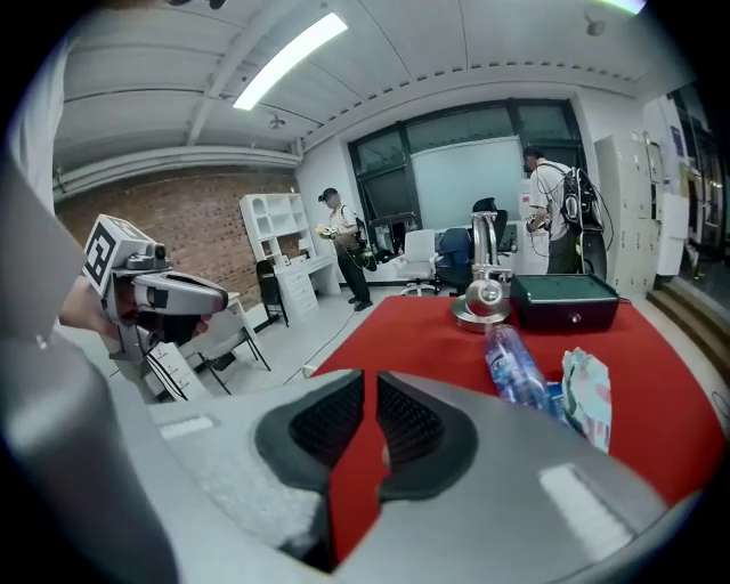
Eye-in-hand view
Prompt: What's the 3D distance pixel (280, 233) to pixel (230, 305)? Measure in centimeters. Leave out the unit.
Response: 128

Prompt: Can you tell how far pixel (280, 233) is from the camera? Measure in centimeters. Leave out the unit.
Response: 237

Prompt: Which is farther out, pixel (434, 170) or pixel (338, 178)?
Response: pixel (338, 178)

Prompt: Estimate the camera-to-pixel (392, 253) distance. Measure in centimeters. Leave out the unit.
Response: 300

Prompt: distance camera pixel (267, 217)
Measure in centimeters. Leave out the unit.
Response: 215

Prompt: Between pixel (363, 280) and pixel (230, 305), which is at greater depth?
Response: pixel (363, 280)

